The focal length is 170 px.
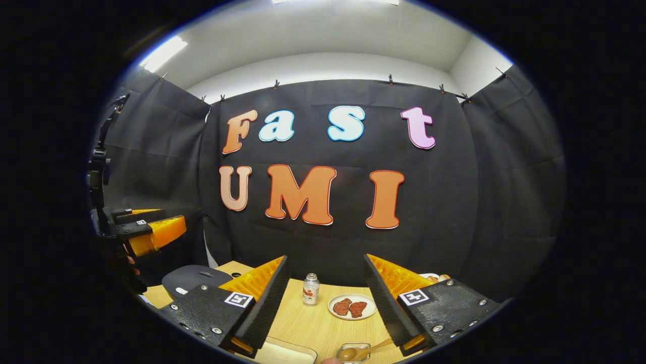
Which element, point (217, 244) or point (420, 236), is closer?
point (420, 236)

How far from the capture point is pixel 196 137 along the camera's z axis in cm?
77.2

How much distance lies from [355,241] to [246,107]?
1.09 metres

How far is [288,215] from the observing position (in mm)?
746

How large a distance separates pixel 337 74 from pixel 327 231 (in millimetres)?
1047

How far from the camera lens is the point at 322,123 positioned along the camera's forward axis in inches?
29.03

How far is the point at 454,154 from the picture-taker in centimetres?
59.1

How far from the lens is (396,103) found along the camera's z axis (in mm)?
670

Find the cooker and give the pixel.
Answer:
[194, 279]

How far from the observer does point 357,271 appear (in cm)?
65.3

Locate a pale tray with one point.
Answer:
[285,354]

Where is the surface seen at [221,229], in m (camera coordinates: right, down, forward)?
(-0.634, 0.307, 0.816)

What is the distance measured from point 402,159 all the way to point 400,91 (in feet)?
1.49

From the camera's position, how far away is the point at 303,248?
721mm

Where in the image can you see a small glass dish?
(365, 356)

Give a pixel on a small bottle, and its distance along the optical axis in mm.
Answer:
[310, 289], 451 mm

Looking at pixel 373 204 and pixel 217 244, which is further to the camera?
pixel 217 244

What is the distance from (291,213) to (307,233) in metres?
0.13

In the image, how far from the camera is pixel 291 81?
2.824 feet

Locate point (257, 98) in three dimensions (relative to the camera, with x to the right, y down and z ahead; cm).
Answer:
(-43.0, -63.7, 84.0)

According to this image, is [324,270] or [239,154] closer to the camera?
[324,270]
